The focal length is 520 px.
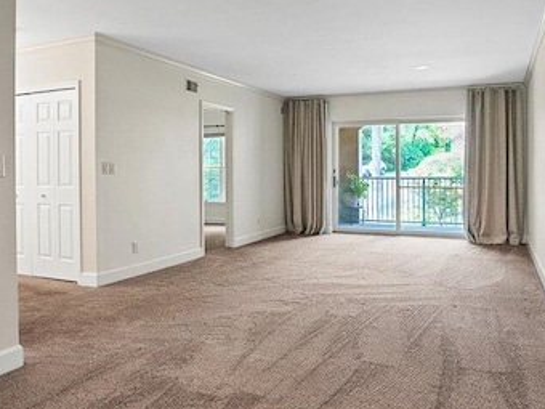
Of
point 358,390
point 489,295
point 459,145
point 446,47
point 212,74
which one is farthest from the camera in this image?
point 459,145

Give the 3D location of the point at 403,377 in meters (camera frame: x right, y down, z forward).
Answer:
(0.69, 0.91, 2.77)

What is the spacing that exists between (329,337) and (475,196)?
544cm

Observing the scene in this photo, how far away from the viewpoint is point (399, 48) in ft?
18.3

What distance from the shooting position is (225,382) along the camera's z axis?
2705 mm

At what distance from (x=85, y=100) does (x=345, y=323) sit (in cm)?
321

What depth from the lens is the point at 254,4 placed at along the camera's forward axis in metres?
4.08

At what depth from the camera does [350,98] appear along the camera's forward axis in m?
8.89

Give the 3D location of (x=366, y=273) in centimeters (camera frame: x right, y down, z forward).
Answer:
(101, 74, 559)

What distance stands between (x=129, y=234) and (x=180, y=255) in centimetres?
99

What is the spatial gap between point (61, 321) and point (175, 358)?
1268 millimetres

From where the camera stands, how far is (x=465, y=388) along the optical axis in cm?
262

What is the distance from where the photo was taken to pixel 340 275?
5.52 m

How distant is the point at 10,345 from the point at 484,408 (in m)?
2.53

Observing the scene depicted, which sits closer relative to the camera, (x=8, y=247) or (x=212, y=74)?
(x=8, y=247)

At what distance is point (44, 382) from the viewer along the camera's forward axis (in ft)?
8.98

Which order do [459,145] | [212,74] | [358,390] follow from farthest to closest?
1. [459,145]
2. [212,74]
3. [358,390]

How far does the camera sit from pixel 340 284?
5056 millimetres

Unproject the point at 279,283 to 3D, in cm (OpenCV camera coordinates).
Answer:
(7, 77, 513)

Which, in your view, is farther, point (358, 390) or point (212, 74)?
point (212, 74)

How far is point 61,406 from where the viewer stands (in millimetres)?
2447

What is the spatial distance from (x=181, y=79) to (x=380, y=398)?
477 centimetres

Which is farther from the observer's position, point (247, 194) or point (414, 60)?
point (247, 194)
